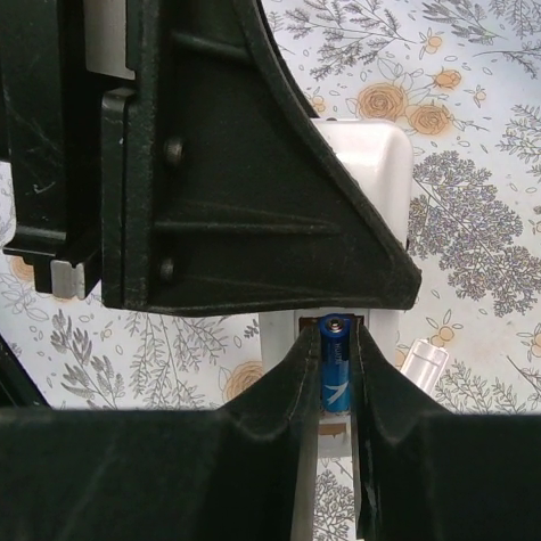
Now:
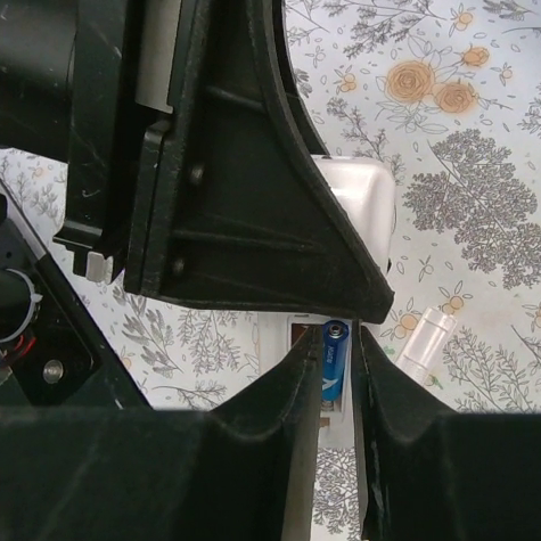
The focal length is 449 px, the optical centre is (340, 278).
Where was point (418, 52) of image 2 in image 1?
[389, 75]
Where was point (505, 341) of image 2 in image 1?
[501, 373]
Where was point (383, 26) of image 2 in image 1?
[351, 49]
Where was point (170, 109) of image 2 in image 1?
[131, 74]
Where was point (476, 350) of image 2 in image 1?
[471, 385]
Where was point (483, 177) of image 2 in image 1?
[465, 199]
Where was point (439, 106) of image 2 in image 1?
[413, 128]
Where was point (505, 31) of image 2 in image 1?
[475, 54]
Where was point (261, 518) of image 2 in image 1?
on the gripper
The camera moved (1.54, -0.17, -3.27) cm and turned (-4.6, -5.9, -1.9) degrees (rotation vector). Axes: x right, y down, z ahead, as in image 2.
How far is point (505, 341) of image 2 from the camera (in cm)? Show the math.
Match in image 1: (501, 373)
Lens distortion: small
With the camera's turn undone = (501, 373) rotated by (4.6, 5.9, 1.9) degrees = (550, 345)
Parallax in x = 550 − 505 = 45 px
Pixels from centre = 550 − 340 = 210 px
Depth = (focal length × move right − pixels from centre × move ahead) ÷ parallax = (449 × 1.54 − 210 × (-3.27)) ÷ 45 = (691.46 − (-686.7)) ÷ 45 = 1378.16 ÷ 45 = 30.6 cm
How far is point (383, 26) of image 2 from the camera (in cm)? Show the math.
Match in image 1: (351, 49)
Lens distortion: small
With the camera's turn undone = (351, 49) rotated by (4.6, 5.9, 1.9) degrees = (408, 0)
Parallax in y = 0 − 26 = -26 px
Pixels from centre = 0 − 278 = -278 px
Depth = (focal length × move down − pixels from centre × move ahead) ÷ parallax = (449 × (-0.17) − (-278) × (-3.27)) ÷ (-26) = (-76.33 − 909.06) ÷ (-26) = -985.39 ÷ (-26) = 37.9 cm
